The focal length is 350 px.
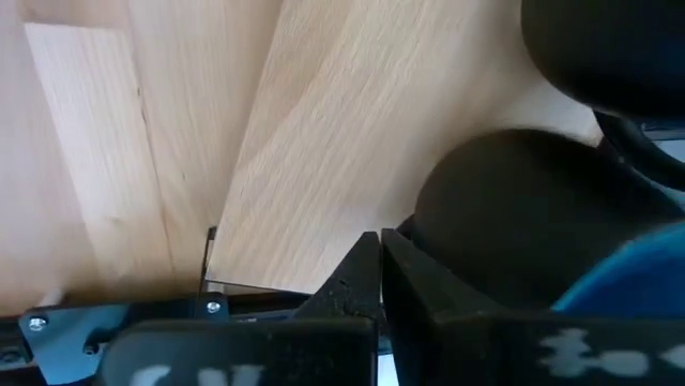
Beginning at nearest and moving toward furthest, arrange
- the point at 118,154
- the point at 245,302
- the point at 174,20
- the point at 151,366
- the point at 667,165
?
the point at 151,366 → the point at 667,165 → the point at 174,20 → the point at 118,154 → the point at 245,302

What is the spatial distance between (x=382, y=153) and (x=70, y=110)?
16.9 cm

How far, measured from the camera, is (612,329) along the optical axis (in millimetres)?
34

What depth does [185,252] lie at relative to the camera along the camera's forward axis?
0.786ft

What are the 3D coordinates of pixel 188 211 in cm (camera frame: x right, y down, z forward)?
(-10.0, 1.2, 22.6)

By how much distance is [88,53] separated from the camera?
0.172m

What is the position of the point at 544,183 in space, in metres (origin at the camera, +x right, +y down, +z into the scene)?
(0.088, -0.004, 0.151)

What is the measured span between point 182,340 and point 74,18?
19.8 cm

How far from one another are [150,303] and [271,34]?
0.628ft

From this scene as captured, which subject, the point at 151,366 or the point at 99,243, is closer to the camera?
the point at 151,366

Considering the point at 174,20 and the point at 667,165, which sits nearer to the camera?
the point at 667,165

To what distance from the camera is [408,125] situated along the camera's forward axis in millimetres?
186

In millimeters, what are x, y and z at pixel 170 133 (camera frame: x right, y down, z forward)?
(-100, -35, 200)

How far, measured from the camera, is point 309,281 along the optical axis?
22.2 cm

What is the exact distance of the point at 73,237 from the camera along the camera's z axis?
0.216 m

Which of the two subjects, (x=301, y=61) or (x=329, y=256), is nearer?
(x=301, y=61)

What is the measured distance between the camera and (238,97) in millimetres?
199

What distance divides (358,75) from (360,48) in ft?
0.040

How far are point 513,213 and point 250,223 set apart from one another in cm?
13.2

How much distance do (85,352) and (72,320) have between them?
0.027 m

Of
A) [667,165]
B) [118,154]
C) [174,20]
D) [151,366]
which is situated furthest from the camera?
[118,154]

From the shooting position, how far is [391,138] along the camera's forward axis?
187 mm

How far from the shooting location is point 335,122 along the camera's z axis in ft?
0.579
